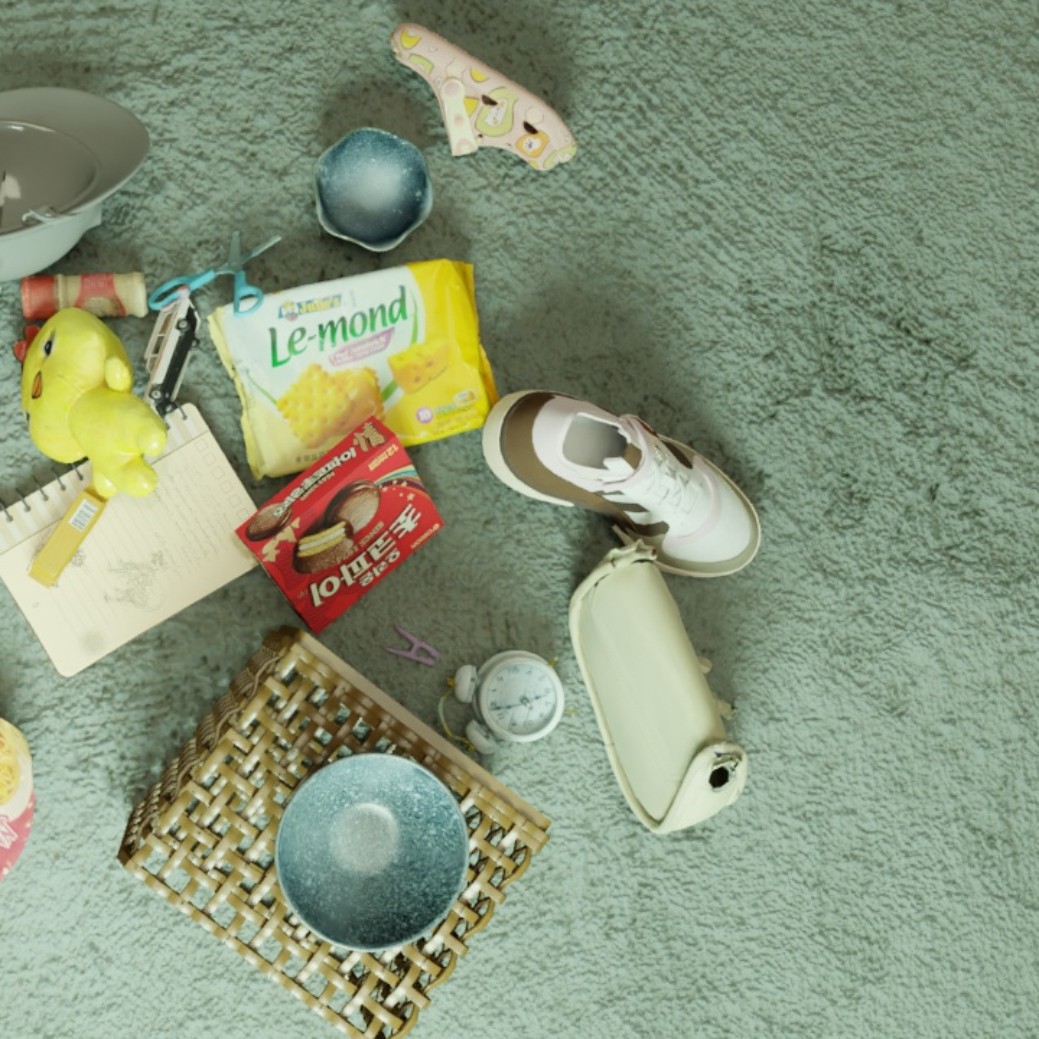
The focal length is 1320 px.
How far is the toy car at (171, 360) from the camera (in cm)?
116.6
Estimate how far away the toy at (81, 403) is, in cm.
111.3
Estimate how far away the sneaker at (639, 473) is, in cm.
115.5
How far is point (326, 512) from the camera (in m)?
1.126
